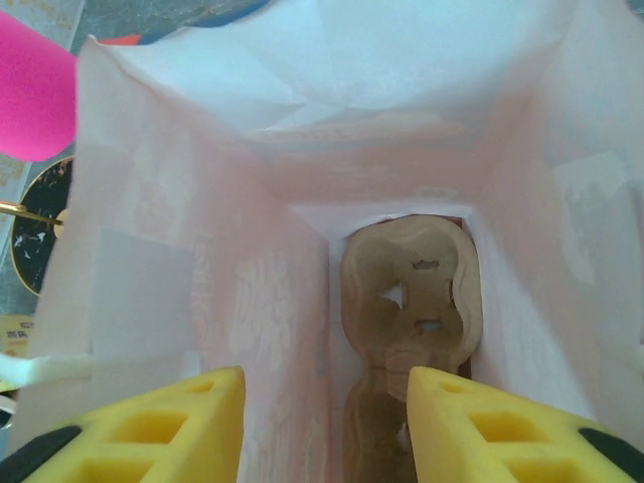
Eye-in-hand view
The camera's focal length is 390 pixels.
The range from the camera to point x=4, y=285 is 43.7 centimeters.
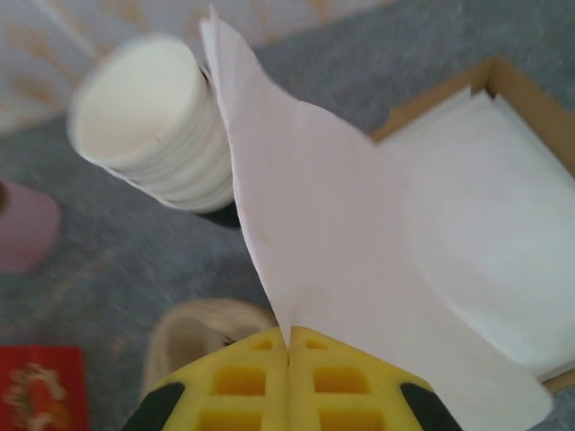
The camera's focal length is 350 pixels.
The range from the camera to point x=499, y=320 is 23.6 centimeters.
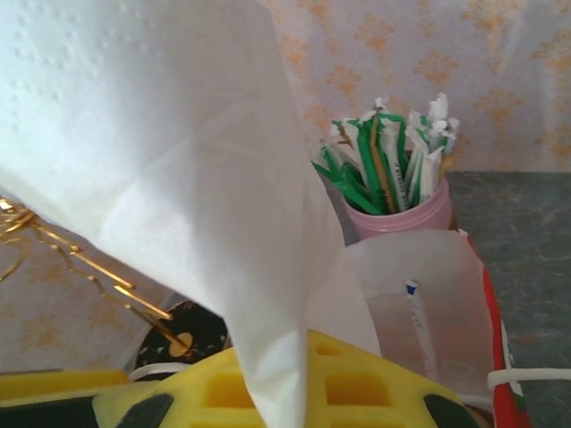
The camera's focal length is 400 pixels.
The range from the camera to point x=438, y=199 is 37.6 centimeters.
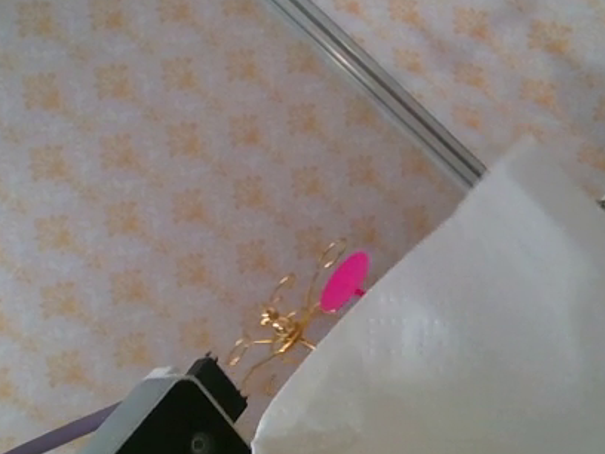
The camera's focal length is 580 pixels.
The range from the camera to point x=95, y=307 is 78.3 centimeters.
